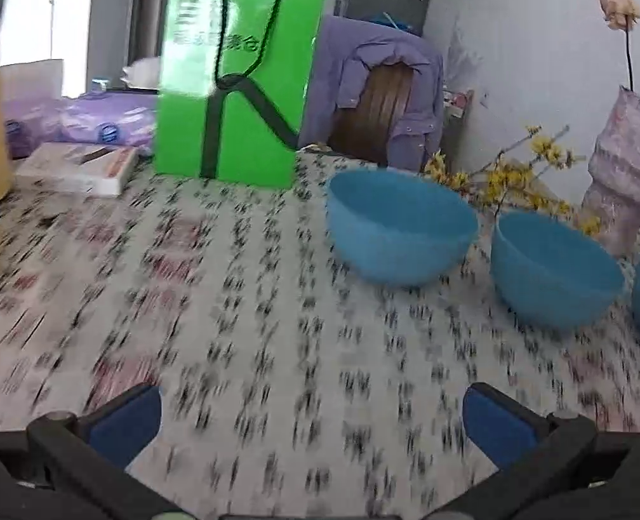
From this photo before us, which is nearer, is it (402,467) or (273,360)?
(402,467)

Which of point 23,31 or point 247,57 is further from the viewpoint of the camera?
point 23,31

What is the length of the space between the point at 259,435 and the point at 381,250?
184mm

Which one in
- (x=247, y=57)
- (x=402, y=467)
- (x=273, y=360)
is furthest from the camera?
(x=247, y=57)

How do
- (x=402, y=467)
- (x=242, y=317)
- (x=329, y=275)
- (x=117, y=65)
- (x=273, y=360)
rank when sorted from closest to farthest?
(x=402, y=467) → (x=273, y=360) → (x=242, y=317) → (x=329, y=275) → (x=117, y=65)

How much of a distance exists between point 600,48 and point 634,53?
0.524 feet

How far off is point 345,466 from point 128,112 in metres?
0.491

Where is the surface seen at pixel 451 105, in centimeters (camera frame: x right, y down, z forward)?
(58.5, -69.3, 199.1)

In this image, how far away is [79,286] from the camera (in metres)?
0.346

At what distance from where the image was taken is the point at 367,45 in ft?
3.633

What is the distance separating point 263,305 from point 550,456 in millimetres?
312

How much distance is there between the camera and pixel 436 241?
37.1cm

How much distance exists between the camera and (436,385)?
13.08 inches

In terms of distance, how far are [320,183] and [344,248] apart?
0.690 feet

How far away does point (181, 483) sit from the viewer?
0.230 meters

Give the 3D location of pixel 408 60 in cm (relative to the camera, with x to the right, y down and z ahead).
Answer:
(22.0, -49.6, 109.6)

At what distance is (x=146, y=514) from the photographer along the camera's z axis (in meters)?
0.059

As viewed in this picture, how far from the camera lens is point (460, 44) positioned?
2.163 m

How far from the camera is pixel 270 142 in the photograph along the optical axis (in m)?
0.537

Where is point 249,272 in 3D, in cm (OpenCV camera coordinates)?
(-6.1, 1.0, 40.9)

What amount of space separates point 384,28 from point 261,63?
0.768m

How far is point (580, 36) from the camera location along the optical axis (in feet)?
4.009
